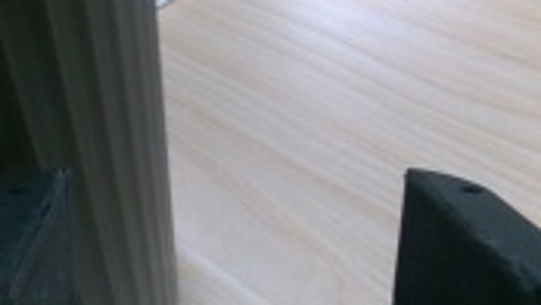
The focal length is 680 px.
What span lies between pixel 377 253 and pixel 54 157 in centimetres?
17.3

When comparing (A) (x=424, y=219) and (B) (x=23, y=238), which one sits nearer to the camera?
(B) (x=23, y=238)

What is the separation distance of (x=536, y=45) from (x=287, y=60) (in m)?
0.117

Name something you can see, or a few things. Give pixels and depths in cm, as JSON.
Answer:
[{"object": "ribbed wall", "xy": [35, 38], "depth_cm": 9.3}]

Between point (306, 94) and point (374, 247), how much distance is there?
8.8cm

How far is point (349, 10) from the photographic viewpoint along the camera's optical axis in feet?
1.184

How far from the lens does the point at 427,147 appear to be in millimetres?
294

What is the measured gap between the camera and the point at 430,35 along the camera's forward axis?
0.346m

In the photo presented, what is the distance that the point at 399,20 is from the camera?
1.163 feet

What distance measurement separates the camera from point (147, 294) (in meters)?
0.183

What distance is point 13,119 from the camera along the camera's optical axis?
0.300ft

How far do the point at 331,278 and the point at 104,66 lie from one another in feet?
0.516

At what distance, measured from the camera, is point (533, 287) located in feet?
0.251

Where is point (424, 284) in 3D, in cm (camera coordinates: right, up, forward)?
(2.1, -1.9, 9.9)

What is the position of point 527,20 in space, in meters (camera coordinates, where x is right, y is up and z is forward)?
(0.124, 0.065, 0.354)

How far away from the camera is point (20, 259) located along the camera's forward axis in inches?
2.83

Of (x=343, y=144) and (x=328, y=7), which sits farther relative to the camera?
(x=328, y=7)

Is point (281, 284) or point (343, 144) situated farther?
point (343, 144)
